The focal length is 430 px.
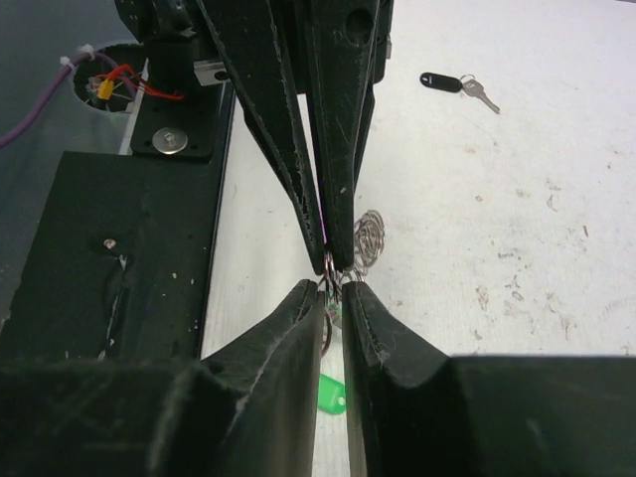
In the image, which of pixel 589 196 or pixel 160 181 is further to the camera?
pixel 589 196

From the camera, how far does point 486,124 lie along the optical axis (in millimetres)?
454

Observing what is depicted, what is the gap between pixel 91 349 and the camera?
0.311m

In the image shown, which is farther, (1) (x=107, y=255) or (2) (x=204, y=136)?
(2) (x=204, y=136)

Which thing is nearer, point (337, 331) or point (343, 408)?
point (343, 408)

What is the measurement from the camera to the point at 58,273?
1.092 feet

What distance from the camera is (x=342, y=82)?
0.405ft

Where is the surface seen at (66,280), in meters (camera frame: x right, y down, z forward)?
(-0.188, 0.032, 0.331)

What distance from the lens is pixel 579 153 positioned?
45.1 cm

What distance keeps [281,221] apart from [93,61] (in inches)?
9.97

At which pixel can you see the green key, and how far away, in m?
(329, 395), 0.311 m

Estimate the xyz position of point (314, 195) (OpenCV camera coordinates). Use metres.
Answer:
(-0.001, -0.014, 0.140)

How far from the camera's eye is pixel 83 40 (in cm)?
44.6

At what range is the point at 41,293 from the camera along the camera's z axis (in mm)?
325

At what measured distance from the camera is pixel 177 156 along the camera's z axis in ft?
1.269

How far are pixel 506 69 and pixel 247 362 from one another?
0.533m

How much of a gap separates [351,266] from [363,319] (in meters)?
0.046

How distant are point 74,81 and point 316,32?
1.283 feet
